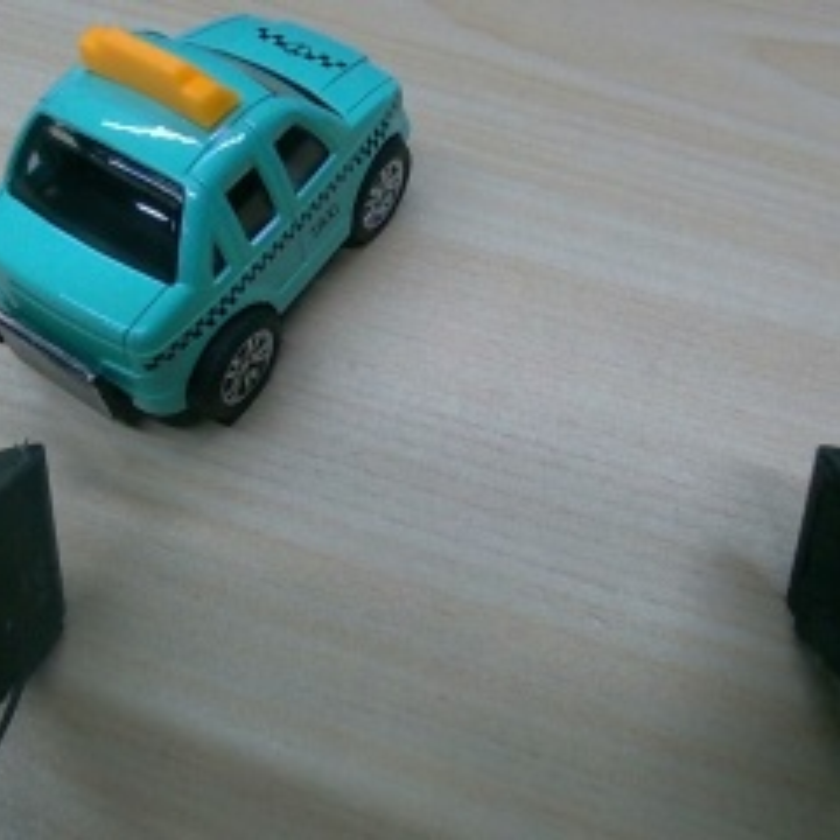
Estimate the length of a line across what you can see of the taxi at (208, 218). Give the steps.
True size: about 4.1 cm
Edges: (39, 100), (306, 286)
Size in the image = sqrt((306 - 39)^2 + (286 - 100)^2) = 325 px
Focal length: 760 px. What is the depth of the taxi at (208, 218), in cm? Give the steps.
Distance = focal length * true size / size in the image = 760 * 4.1 / 325 = 9.6 cm
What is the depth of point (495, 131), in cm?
13.6
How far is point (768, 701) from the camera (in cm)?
9.2
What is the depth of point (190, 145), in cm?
8.8
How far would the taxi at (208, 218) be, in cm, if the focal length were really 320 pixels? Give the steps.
Distance = focal length * true size / size in the image = 320 * 4.1 / 325 = 4.0 cm
